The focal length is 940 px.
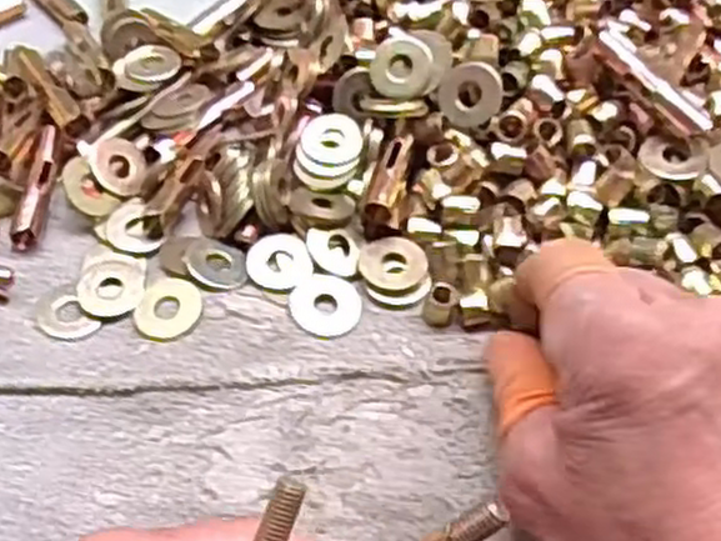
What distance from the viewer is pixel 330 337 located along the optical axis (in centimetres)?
29.3

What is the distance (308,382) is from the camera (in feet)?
0.926

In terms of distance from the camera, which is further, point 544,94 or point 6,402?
point 544,94

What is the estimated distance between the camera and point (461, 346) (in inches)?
11.64

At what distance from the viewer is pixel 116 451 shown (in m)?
0.267

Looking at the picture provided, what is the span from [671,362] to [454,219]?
11.4 centimetres

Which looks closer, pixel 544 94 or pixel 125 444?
pixel 125 444

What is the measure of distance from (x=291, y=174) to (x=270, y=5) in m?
0.089

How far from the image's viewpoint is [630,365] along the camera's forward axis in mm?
211

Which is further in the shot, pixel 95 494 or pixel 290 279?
pixel 290 279

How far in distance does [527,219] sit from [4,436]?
17.6 centimetres

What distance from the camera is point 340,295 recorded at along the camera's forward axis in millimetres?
301

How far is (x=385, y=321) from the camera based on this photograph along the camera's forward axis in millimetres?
300

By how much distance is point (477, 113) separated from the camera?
0.322 m

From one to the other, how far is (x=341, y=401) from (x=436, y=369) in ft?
0.103

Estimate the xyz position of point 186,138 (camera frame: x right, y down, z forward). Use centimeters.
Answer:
(-6.2, -4.7, 33.2)

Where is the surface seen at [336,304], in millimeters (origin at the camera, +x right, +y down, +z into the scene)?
(-8, 11, 299)

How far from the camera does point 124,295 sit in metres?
0.297

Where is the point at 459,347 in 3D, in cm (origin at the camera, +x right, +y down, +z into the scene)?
(3.1, 2.4, 29.5)

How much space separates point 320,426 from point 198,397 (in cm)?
3.8

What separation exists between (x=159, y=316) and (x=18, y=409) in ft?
0.167
